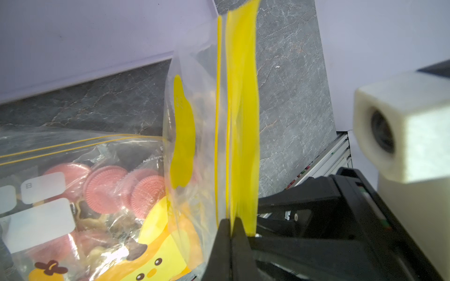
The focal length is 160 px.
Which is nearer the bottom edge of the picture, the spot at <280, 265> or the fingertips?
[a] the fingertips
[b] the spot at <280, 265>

b

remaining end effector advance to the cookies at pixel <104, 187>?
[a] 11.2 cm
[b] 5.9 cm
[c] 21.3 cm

b

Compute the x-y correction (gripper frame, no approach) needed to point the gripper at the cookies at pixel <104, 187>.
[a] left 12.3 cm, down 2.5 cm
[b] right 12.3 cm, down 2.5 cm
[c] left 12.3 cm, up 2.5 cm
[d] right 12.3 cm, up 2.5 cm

a

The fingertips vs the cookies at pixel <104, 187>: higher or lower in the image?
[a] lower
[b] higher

a

